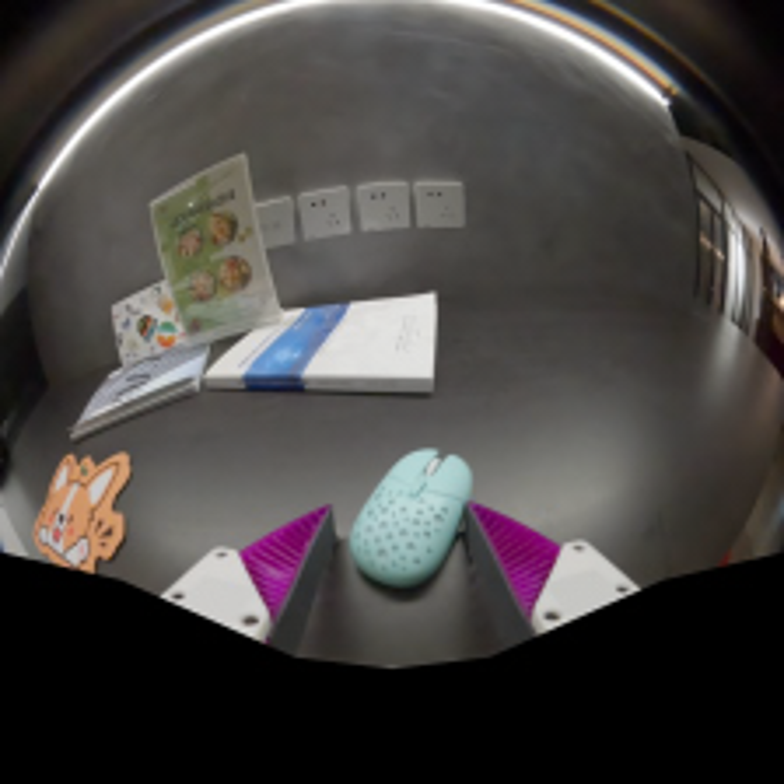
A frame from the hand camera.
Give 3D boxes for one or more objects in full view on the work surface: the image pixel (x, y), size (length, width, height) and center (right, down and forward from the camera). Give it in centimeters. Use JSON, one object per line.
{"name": "mint green computer mouse", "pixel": [404, 533], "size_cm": [8.4, 4.9, 4.8], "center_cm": [1.5, 7.7, 16.6]}

